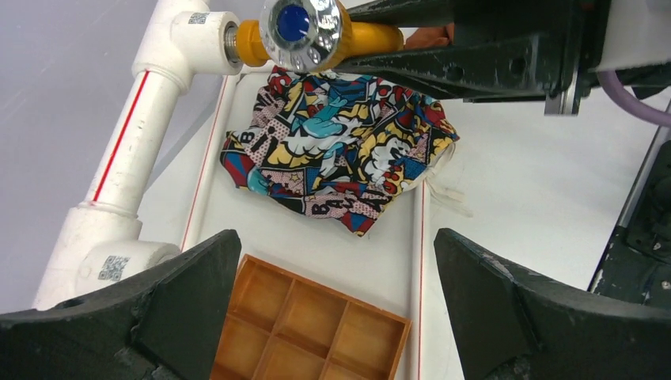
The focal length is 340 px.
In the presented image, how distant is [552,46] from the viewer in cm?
13.2

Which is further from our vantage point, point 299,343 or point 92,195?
point 299,343

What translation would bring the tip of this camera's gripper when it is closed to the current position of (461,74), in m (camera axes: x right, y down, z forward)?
(0.060, -0.075, 0.015)

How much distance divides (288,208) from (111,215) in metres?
0.41

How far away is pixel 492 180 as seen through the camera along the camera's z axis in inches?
21.86

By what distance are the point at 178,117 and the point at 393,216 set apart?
0.44 m

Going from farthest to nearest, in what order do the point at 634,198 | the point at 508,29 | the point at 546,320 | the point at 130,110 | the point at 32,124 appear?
the point at 634,198 → the point at 32,124 → the point at 130,110 → the point at 508,29 → the point at 546,320

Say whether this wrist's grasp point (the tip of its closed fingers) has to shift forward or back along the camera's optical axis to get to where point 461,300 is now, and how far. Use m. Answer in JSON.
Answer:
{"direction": "back", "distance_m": 0.032}

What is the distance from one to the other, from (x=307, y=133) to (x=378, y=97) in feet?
0.42

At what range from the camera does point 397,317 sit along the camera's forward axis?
46.4cm

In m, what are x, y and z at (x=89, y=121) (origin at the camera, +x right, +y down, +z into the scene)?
(-0.381, -0.105, 0.513)

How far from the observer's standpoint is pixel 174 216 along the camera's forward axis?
598 mm

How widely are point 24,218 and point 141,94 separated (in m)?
0.48

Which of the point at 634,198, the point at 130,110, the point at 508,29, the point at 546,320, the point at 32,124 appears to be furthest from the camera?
the point at 634,198

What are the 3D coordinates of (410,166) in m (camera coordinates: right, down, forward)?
(0.108, -0.038, 0.532)

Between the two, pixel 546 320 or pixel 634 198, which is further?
pixel 634 198

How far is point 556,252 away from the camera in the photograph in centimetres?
50.5

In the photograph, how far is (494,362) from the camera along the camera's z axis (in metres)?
0.09

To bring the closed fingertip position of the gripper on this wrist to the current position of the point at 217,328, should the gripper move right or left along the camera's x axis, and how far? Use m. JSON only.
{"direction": "left", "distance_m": 0.042}

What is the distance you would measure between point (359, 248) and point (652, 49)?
1.491ft

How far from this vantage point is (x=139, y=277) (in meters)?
0.09

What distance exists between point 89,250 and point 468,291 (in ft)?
0.54

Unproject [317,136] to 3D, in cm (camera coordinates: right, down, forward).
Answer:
(-3.7, -8.7, 55.0)

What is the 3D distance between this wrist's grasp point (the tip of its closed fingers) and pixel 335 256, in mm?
401

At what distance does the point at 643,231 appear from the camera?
0.49 metres

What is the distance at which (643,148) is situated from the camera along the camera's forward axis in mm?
544
